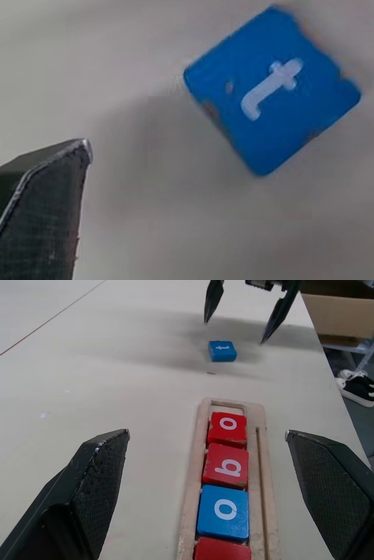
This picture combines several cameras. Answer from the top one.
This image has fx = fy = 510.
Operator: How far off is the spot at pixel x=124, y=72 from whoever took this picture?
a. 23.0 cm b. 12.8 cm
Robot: b
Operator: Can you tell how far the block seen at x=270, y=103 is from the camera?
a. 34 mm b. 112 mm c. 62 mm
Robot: b
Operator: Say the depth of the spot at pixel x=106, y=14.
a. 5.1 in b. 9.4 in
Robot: a
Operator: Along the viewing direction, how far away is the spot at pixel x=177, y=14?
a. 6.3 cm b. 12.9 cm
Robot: b
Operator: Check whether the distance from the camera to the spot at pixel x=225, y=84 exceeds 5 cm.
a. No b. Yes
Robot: b
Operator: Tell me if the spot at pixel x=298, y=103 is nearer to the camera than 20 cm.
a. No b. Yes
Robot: b
